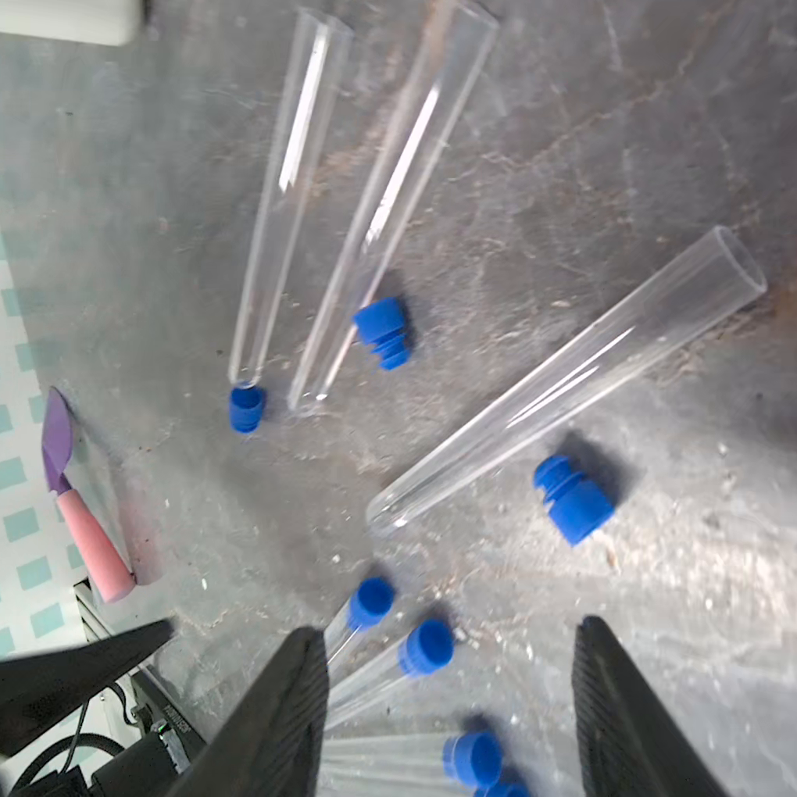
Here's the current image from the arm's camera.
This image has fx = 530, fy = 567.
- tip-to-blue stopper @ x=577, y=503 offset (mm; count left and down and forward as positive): [-33, +0, +43]
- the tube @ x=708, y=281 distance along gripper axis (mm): 47
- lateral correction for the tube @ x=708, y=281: right
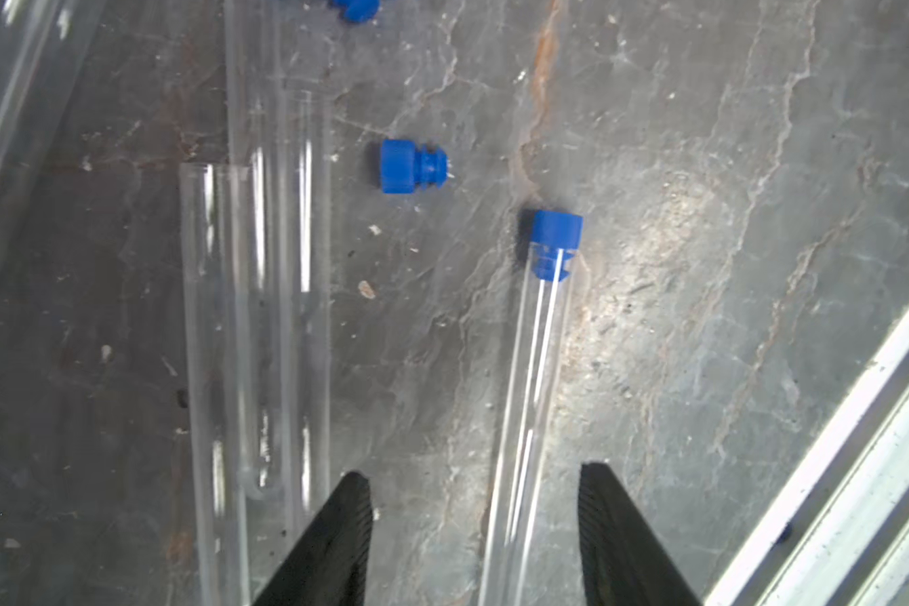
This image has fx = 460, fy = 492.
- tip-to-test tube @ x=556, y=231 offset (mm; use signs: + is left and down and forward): [-26, -29, +63]
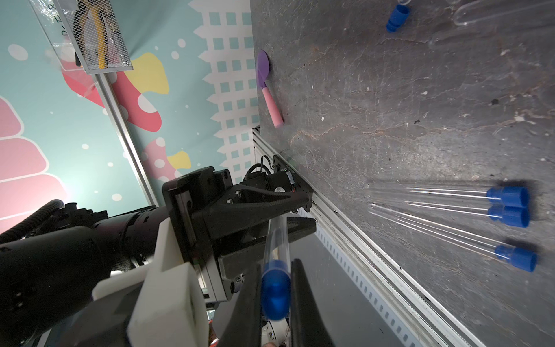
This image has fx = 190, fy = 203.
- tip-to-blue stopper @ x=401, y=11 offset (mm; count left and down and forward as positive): [-130, -133, +184]
